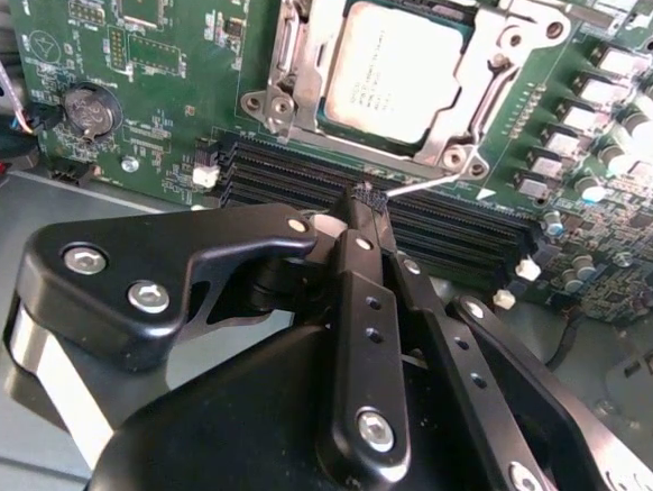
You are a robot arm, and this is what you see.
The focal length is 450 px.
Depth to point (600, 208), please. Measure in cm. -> 18.5 centimetres
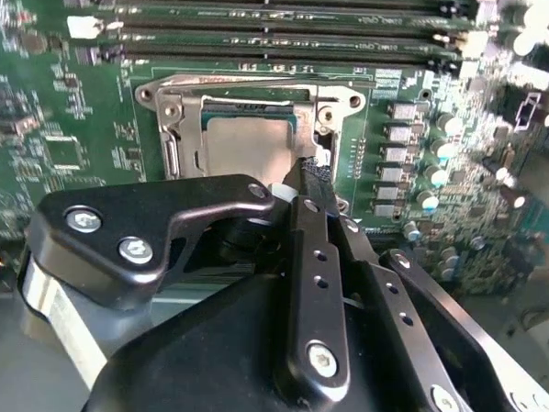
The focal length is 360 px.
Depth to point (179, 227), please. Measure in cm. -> 8.9 centimetres
